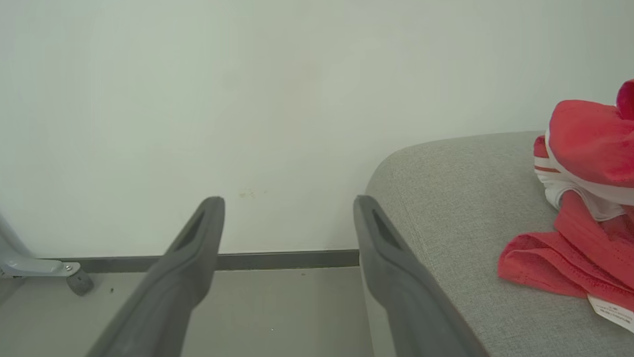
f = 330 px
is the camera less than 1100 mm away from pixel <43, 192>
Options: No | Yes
Yes
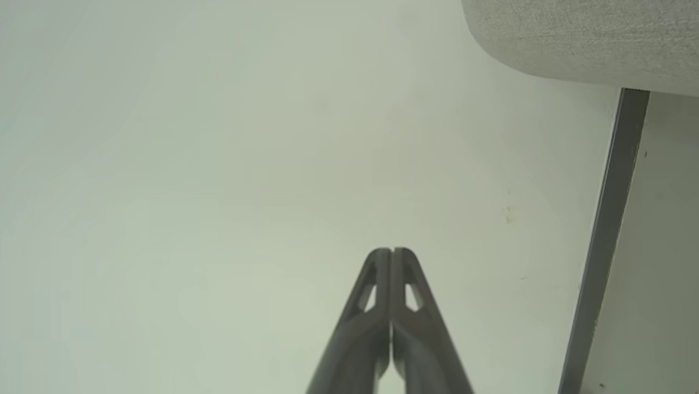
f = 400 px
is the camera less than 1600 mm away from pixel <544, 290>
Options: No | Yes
Yes
